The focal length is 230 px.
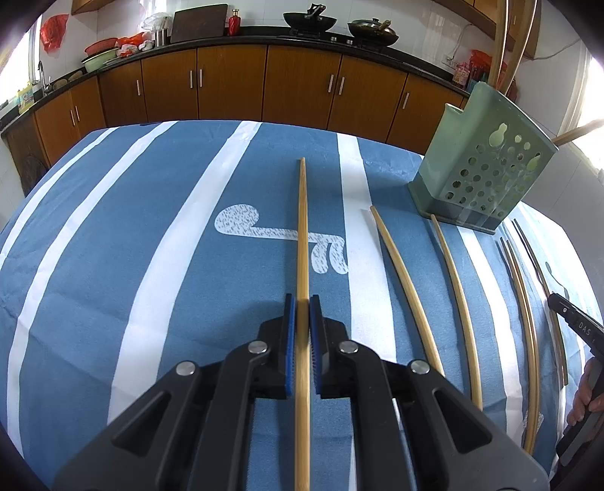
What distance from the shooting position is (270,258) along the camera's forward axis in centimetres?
14.8

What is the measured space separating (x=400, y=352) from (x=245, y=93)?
1303mm

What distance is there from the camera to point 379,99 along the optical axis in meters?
1.032

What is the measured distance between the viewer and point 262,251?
150mm

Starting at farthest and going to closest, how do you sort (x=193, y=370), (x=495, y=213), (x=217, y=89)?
1. (x=217, y=89)
2. (x=495, y=213)
3. (x=193, y=370)

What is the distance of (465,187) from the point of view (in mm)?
171

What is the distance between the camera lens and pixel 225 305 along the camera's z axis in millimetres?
122

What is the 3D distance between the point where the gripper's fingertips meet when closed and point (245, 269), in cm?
4.1

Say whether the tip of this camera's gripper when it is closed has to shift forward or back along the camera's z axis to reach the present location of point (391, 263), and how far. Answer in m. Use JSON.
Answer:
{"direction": "forward", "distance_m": 0.028}

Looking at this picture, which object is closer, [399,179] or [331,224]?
[331,224]

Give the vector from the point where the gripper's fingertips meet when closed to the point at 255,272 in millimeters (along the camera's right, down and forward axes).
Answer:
(-28, -19, 9)

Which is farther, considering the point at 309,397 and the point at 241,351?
the point at 309,397

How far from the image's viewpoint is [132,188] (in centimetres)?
17.2

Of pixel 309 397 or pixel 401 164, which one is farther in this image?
pixel 401 164

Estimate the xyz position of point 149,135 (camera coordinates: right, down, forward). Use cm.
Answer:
(-20.5, -15.0, 23.7)

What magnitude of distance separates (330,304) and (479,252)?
174mm

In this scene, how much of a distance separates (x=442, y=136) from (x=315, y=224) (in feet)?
0.476

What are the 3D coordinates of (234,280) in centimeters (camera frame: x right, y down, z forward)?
(-4.0, 2.0, 13.3)

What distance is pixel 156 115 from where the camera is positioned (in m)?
1.036

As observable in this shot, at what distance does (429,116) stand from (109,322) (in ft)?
5.072

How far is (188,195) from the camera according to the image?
0.174m

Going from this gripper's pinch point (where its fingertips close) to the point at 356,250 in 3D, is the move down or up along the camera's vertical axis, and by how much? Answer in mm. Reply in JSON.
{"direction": "up", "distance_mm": 32}

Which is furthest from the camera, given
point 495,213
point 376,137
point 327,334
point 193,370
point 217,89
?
point 376,137

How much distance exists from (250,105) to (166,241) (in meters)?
1.215

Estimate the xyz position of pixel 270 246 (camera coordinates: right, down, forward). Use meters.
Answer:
(-0.021, 0.000, 0.154)

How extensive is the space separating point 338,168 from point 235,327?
0.183m

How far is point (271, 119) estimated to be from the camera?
114.8 cm
